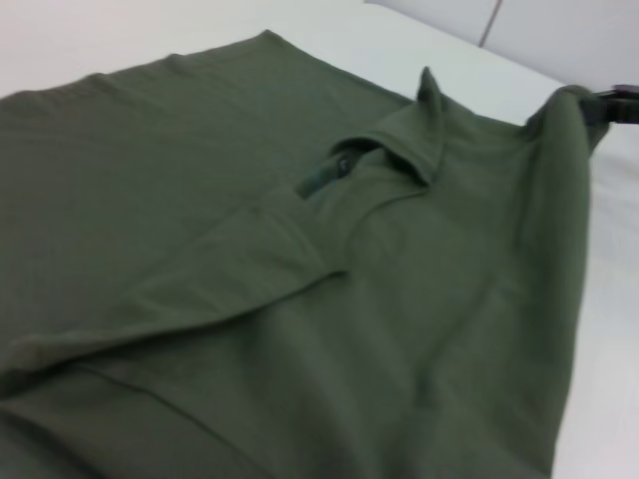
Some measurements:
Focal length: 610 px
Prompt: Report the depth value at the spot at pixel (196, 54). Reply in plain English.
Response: The distance from the camera to the spot at pixel (196, 54) is 0.579 metres.

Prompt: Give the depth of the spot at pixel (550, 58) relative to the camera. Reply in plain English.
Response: The depth of the spot at pixel (550, 58) is 0.830 metres.

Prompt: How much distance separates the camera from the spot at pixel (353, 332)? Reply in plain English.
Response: The distance between the lens and the spot at pixel (353, 332) is 0.314 metres.

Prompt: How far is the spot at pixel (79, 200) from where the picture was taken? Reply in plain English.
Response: From the lens, the spot at pixel (79, 200) is about 0.354 metres away.

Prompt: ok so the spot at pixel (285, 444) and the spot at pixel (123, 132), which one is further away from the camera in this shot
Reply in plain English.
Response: Of the spot at pixel (285, 444) and the spot at pixel (123, 132), the one with the larger depth is the spot at pixel (123, 132).

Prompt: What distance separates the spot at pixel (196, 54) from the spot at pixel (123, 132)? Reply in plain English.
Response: The spot at pixel (196, 54) and the spot at pixel (123, 132) are 0.183 metres apart.

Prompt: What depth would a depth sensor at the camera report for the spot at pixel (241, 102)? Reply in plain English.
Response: From the viewpoint of this photo, the spot at pixel (241, 102) is 0.516 metres away.

